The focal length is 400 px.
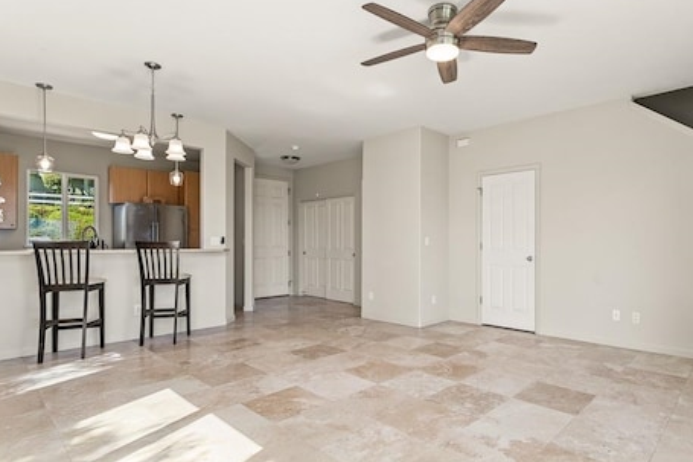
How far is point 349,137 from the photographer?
20.7 ft

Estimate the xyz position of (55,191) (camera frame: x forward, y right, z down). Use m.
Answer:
(6.70, -4.24, -0.57)

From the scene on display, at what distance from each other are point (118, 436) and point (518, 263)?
4.46 meters

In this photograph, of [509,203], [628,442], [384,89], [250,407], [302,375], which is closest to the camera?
[628,442]

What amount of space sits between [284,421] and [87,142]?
5.65m

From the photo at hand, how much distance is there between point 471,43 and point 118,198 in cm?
599

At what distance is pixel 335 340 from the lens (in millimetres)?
4842

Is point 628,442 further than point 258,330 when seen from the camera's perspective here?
No

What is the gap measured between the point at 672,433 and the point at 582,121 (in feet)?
11.5

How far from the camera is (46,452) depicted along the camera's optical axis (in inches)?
97.5

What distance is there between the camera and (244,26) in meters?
3.18

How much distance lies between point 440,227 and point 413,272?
0.80m

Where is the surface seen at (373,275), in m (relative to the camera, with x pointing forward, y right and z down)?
(6.16, 0.46, 0.68)

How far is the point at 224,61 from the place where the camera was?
3814mm

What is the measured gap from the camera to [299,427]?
2584mm

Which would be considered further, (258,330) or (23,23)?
(258,330)

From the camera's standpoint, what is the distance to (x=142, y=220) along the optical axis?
6.70 metres

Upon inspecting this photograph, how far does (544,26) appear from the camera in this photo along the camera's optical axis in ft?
9.37

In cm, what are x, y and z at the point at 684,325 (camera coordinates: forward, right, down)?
(368, 347, 97)

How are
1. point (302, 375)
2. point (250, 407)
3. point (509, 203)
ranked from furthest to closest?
point (509, 203) → point (302, 375) → point (250, 407)

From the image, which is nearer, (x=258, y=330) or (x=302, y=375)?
(x=302, y=375)

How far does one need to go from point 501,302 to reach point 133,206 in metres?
5.64

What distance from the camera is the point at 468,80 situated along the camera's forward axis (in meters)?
3.90
